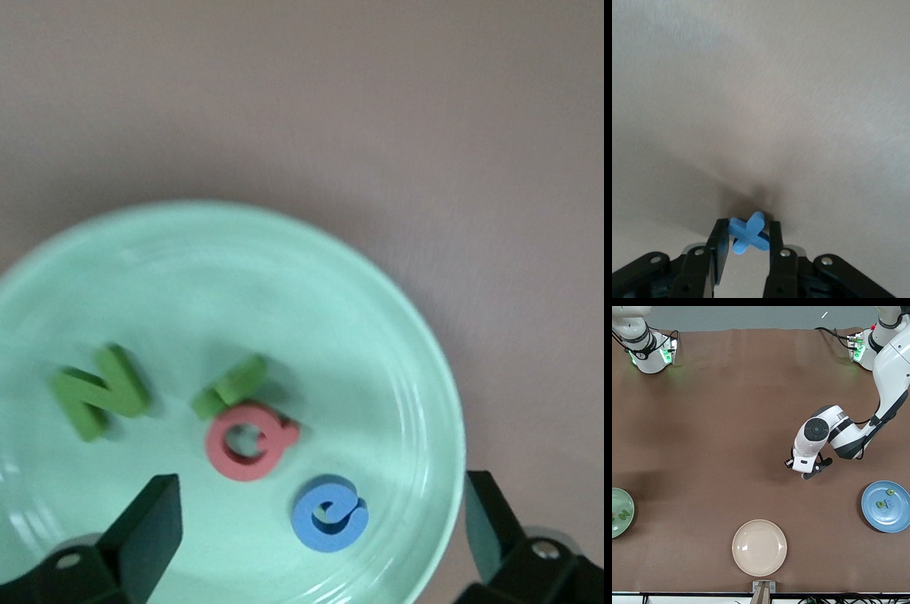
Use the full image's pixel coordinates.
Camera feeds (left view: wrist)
[request] What's the approach distance from the fingertips to the small green letter at pixel (229,386)? Answer in a sentence.
[reply] Counting only the direction the gripper points, the small green letter at pixel (229,386) is ahead of the jaw tips by 0.036 m.
[request] In the wrist camera image, what side-to-side and up-down translation aligns the tool tip with the small green letter at pixel (229,386)? Answer in a sentence.
[reply] To line the gripper up with the small green letter at pixel (229,386), it should move 0.040 m to the left and 0.022 m up.
